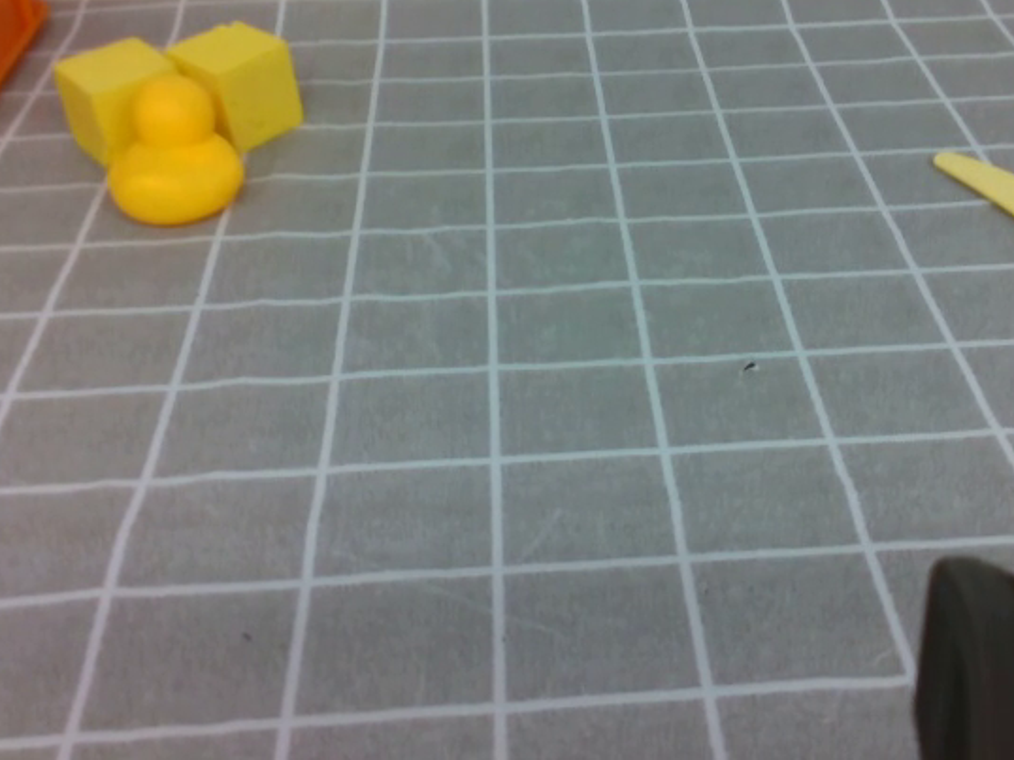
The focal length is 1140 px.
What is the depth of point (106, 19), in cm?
56.6
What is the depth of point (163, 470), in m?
0.336
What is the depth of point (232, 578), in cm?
30.6
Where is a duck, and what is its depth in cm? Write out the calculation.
Pixel: (181, 174)
Edge pixels: (136, 96), (195, 219)
Size in pixels = √((195 - 136)² + (219 - 96)²) = 136 px
True size ≈ 5.0 cm
Depth = focal length · true size / size in pixels = 1140 · 5.0 / 136 = 41.9 cm
